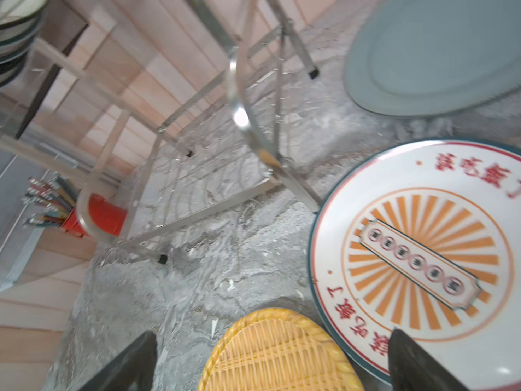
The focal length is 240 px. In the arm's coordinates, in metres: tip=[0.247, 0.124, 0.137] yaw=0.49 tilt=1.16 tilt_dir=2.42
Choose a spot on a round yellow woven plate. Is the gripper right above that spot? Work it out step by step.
Round yellow woven plate: at (279, 375)
Spot straight below the gripper: (368, 355)
Error right in the picture ≈ -0.081 m
Error up in the picture ≈ -0.012 m
Picture right, in the arm's axes = (cos(yaw), sin(yaw)) = (cos(0.49), sin(0.49)) = (0.882, 0.471)
Picture up, in the arm's axes = (-sin(yaw), cos(yaw)) = (-0.471, 0.882)
Move = error right × picture right + error up × picture up = -0.081 × (0.882, 0.471) + (-0.012) × (-0.471, 0.882) = (-0.066, -0.049) m
Target = tip + move = (0.247, 0.124) + (-0.066, -0.049) = (0.181, 0.075) m
Length of the move = √((-0.066)² + (-0.049)²) = 0.082 m
Lined up (within 0.02 m)? 0.082 ≥ 0.02, so no
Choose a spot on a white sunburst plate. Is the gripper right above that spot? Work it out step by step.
White sunburst plate: at (463, 249)
Spot straight below the gripper: (368, 355)
Error right in the picture ≈ 0.078 m
Error up in the picture ≈ 0.058 m
Picture right, in the arm's axes = (cos(yaw), sin(yaw)) = (cos(0.49), sin(0.49)) = (0.882, 0.471)
Picture up, in the arm's axes = (-sin(yaw), cos(yaw)) = (-0.471, 0.882)
Move = error right × picture right + error up × picture up = 0.078 × (0.882, 0.471) + 0.058 × (-0.471, 0.882) = (0.041, 0.088) m
Target = tip + move = (0.247, 0.124) + (0.041, 0.088) = (0.288, 0.212) m
Length of the move = √(0.041² + 0.088²) = 0.097 m
Lined up (within 0.02 m)? 0.097 ≥ 0.02, so no
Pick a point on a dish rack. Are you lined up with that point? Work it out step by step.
Dish rack: at (279, 173)
Spot straight below the gripper: (368, 355)
Error right in the picture ≈ -0.026 m
Error up in the picture ≈ 0.127 m
Picture right, in the arm's axes = (cos(yaw), sin(yaw)) = (cos(0.49), sin(0.49)) = (0.882, 0.471)
Picture up, in the arm's axes = (-sin(yaw), cos(yaw)) = (-0.471, 0.882)
Move = error right × picture right + error up × picture up = -0.026 × (0.882, 0.471) + 0.127 × (-0.471, 0.882) = (-0.083, 0.100) m
Target = tip + move = (0.247, 0.124) + (-0.083, 0.100) = (0.164, 0.224) m
Length of the move = √((-0.083)² + 0.100²) = 0.130 m
Lined up (within 0.02 m)? 0.130 ≥ 0.02, so no
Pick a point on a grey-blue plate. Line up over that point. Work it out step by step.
Grey-blue plate: at (439, 55)
Spot straight below the gripper: (368, 355)
Error right in the picture ≈ 0.127 m
Error up in the picture ≈ 0.247 m
Picture right, in the arm's axes = (cos(yaw), sin(yaw)) = (cos(0.49), sin(0.49)) = (0.882, 0.471)
Picture up, in the arm's axes = (-sin(yaw), cos(yaw)) = (-0.471, 0.882)
Move = error right × picture right + error up × picture up = 0.127 × (0.882, 0.471) + 0.247 × (-0.471, 0.882) = (-0.004, 0.278) m
Target = tip + move = (0.247, 0.124) + (-0.004, 0.278) = (0.243, 0.402) m
Length of the move = √((-0.004)² + 0.278²) = 0.278 m
Lined up already (within 0.02 m)? 0.278 ≥ 0.02, so no
